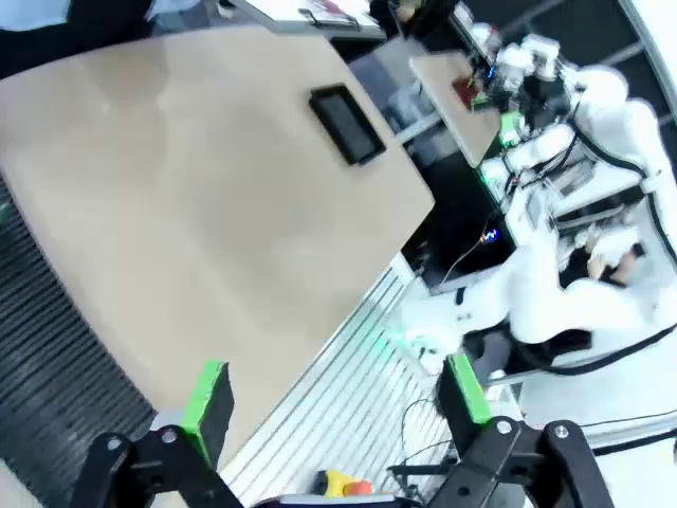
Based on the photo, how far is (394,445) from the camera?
0.838 meters

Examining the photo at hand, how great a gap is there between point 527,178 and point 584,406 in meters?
1.562

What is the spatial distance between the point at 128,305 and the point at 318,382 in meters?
0.444

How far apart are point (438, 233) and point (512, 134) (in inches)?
39.11

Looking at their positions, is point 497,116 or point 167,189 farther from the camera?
point 497,116

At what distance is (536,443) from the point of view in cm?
9.3

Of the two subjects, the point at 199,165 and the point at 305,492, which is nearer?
the point at 199,165

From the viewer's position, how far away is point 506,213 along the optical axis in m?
1.805

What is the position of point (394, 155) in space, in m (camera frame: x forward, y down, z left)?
(0.936, -0.263, -0.141)

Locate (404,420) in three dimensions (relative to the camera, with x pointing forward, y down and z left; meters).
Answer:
(0.890, 0.400, -0.165)

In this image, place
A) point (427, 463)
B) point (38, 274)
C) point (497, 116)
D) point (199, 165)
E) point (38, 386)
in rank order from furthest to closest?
1. point (497, 116)
2. point (427, 463)
3. point (199, 165)
4. point (38, 274)
5. point (38, 386)

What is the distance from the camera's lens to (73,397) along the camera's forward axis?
0.999 ft

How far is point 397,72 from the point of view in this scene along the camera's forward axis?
11.130 ft

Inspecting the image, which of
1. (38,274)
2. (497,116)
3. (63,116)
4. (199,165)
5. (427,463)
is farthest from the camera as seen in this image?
(497,116)

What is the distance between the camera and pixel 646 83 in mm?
2832

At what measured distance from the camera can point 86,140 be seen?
0.413m

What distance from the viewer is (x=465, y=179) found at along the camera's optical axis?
1.870 metres

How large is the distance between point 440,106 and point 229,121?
1.349 meters

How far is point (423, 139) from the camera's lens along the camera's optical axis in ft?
6.221

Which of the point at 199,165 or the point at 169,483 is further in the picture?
the point at 199,165

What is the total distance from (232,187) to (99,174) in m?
0.204

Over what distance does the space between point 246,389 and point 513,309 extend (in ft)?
1.884

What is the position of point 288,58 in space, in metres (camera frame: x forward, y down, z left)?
(0.766, -0.444, 0.111)
